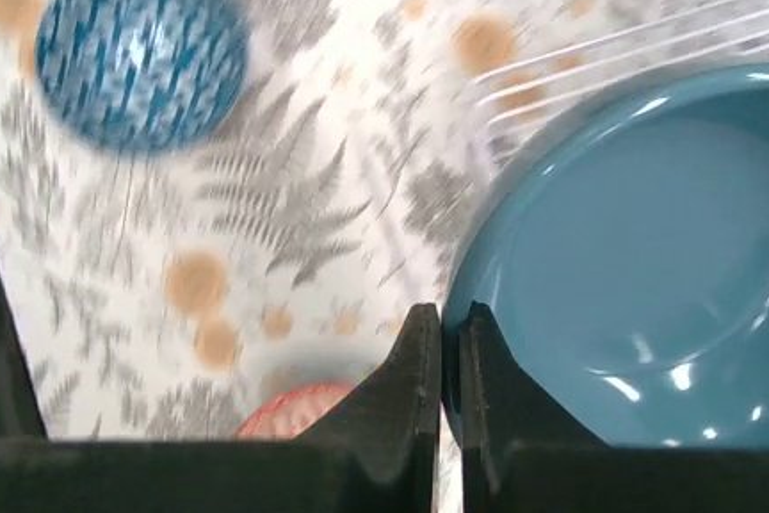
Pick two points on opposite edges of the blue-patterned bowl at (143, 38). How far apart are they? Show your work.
True size ≈ 11.7 cm
Edge pixels: (38, 53), (246, 53)
Apparent size = 246 - 38 = 208 px
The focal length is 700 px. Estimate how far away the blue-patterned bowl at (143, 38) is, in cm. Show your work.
Depth = focal length * true size / apparent size = 700 * 11.7 / 208 = 39.4 cm
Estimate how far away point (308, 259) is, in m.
0.444
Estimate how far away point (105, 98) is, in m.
0.403
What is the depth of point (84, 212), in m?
0.440
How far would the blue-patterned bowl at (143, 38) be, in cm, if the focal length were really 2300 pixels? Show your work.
Depth = focal length * true size / apparent size = 2300 * 11.7 / 208 = 129.4 cm
